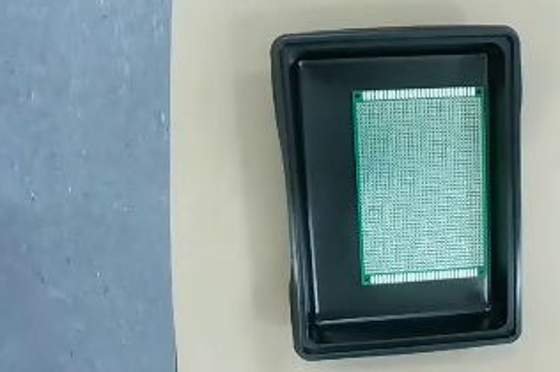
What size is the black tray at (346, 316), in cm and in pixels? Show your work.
Physical size ~ 19.0 cm
Opposite edges: (393, 29), (413, 351)
Apparent size = sqrt((413 - 393)**2 + (351 - 29)**2) = 323 px
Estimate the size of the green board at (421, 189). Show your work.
Physical size ~ 12.0 cm
Opposite edges: (418, 88), (425, 281)
Apparent size = sqrt((425 - 418)**2 + (281 - 88)**2) = 193 px
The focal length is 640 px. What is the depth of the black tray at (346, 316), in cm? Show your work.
Distance from the camera = focal length * physical size / apparent size = 640 * 19.0 / 323 = 37.6 cm
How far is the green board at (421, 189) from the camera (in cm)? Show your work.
Distance from the camera = focal length * physical size / apparent size = 640 * 12.0 / 193 = 39.8 cm
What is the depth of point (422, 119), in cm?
37.9
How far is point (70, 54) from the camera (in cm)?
117.7
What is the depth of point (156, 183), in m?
1.246
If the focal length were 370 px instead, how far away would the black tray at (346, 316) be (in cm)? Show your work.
Distance from the camera = focal length * physical size / apparent size = 370 * 19.0 / 323 = 21.8 cm
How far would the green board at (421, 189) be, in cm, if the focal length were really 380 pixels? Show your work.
Distance from the camera = focal length * physical size / apparent size = 380 * 12.0 / 193 = 23.6 cm
